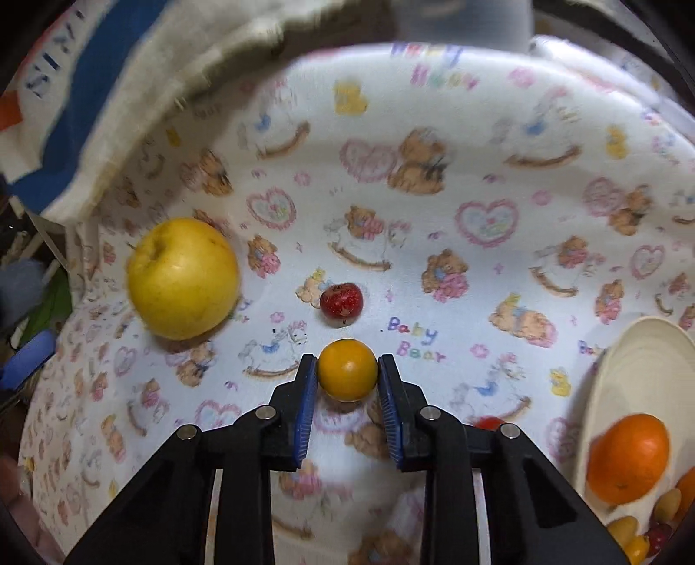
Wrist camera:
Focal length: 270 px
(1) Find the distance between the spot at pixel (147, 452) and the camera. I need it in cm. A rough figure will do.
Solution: 12 centimetres.
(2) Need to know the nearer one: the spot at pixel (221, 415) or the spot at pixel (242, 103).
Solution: The spot at pixel (242, 103).
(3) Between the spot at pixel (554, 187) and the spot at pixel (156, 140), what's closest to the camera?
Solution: The spot at pixel (554, 187).
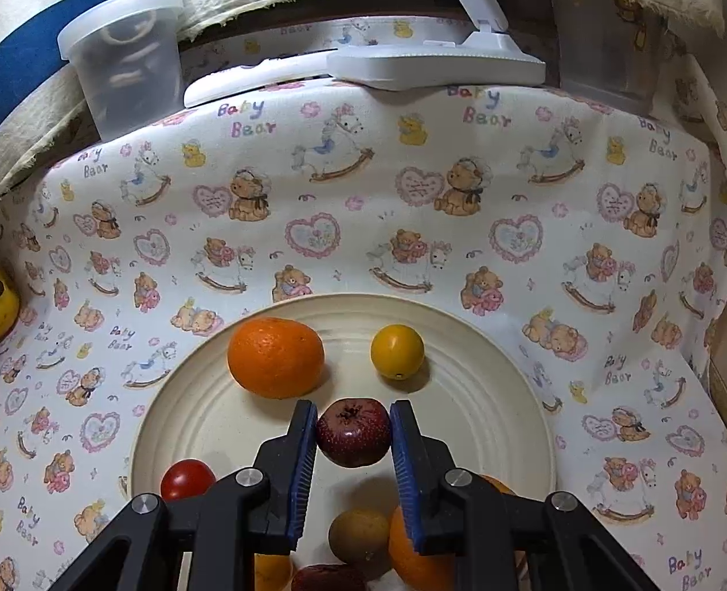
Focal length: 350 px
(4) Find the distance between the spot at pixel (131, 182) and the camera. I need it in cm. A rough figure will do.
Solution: 20 centimetres.
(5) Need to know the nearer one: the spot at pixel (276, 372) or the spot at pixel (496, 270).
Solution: The spot at pixel (276, 372).
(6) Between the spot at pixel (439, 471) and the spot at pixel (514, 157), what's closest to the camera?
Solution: The spot at pixel (439, 471).
